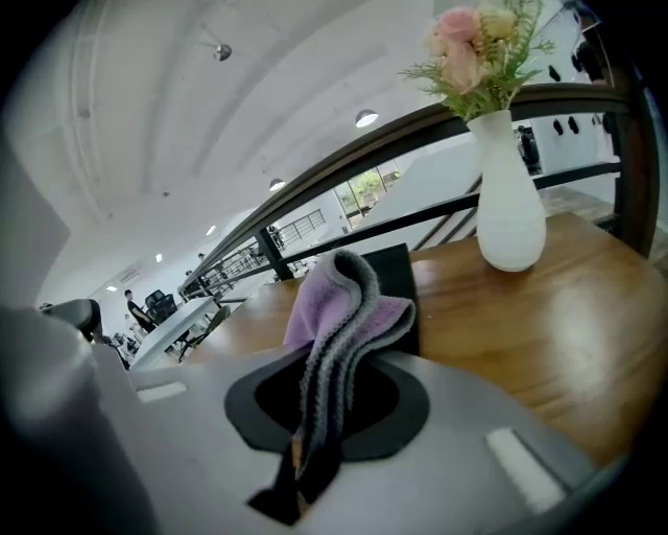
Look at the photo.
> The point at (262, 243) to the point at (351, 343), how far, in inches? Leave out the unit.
28.1
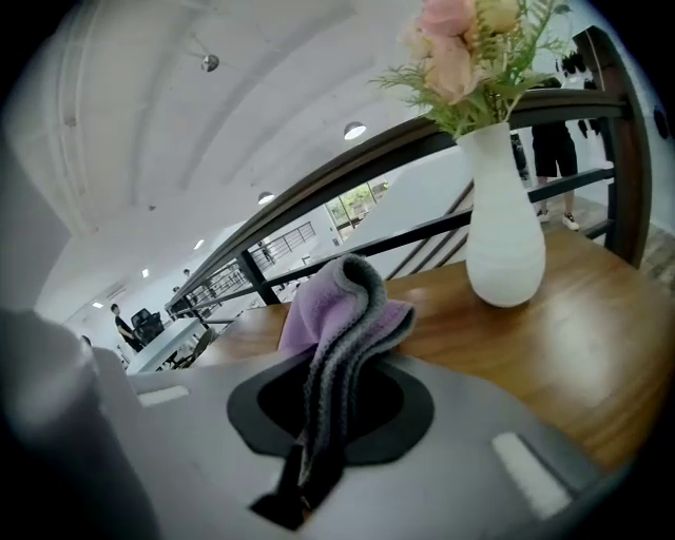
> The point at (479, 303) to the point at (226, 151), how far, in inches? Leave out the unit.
205.4
